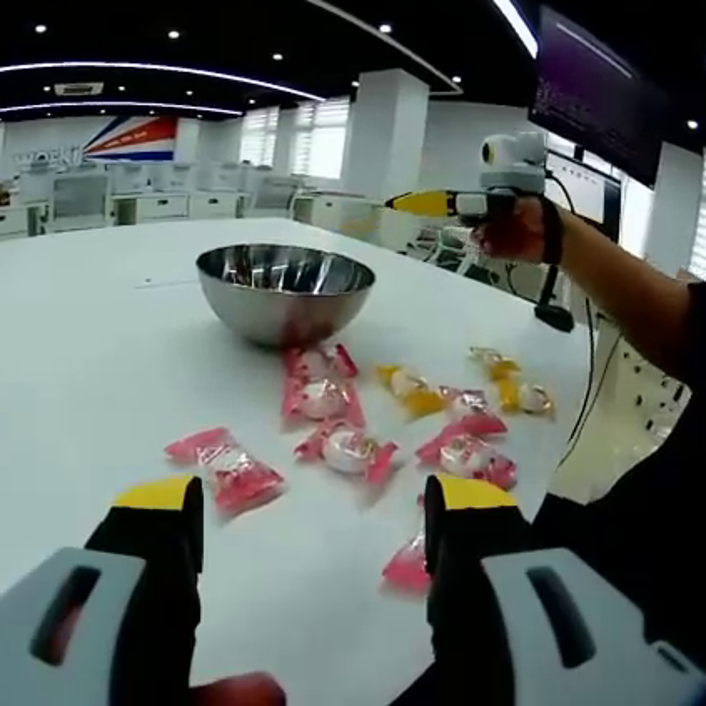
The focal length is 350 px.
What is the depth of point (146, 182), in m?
2.11
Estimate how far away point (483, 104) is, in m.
4.07
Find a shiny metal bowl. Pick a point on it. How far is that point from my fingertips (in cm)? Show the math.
Where the fingertips would meet: pixel (308, 447), depth ~ 12.4 cm
Shiny metal bowl: pixel (282, 296), depth ~ 30.2 cm
Ahead = object depth - fingertip depth = 30.2 - 12.4 = 17.8 cm
Right of the fingertips ~ -2.5 cm
Down from the fingertips ~ -6.4 cm
Total distance = sqrt(ahead**2 + right**2 + down**2) = sqrt(17.8**2 + (-2.5)**2 + (-6.4)**2) = 19.1 cm
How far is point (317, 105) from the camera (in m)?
5.30
